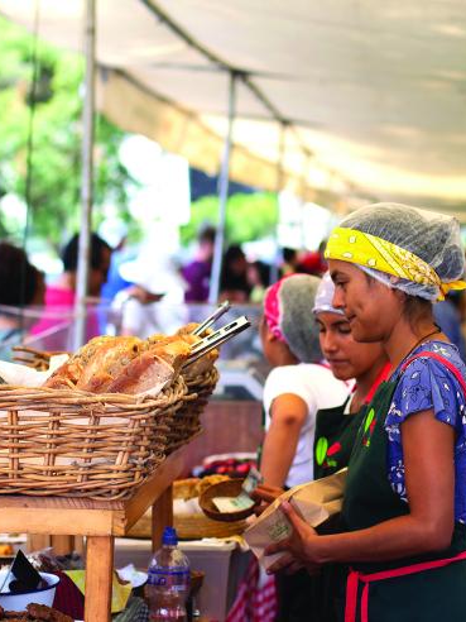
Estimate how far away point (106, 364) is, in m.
2.553
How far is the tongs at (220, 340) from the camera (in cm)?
270.7
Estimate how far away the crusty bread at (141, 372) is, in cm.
246.5
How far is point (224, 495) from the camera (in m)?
3.420
